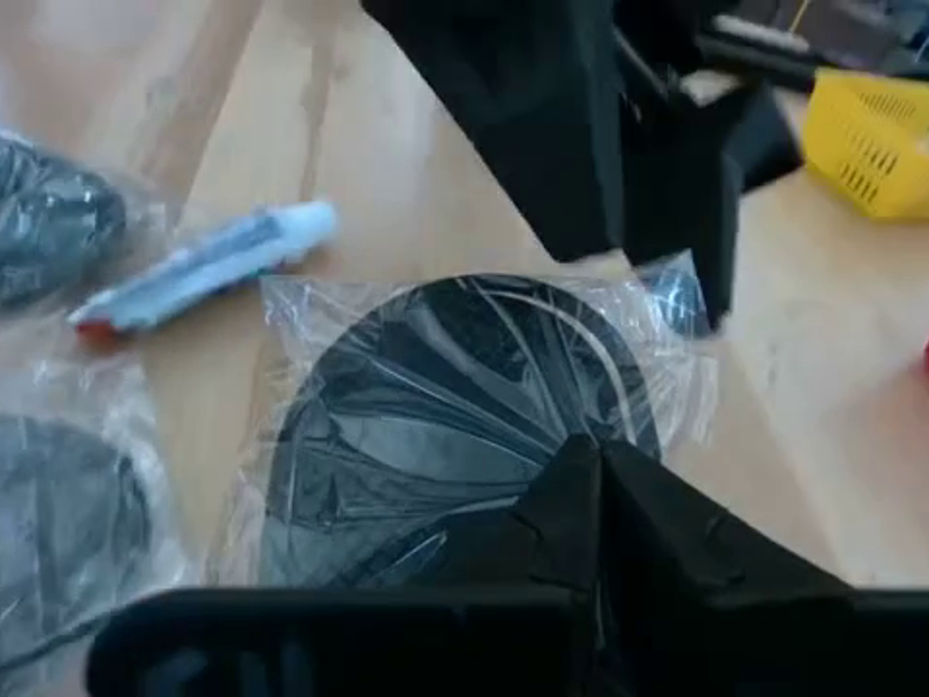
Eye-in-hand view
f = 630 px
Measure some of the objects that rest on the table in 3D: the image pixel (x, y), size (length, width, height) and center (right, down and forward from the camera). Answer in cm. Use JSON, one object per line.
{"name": "toothpaste tube", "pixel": [264, 241], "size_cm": [9.2, 1.8, 2.0], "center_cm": [-8.1, -2.6, 22.4]}

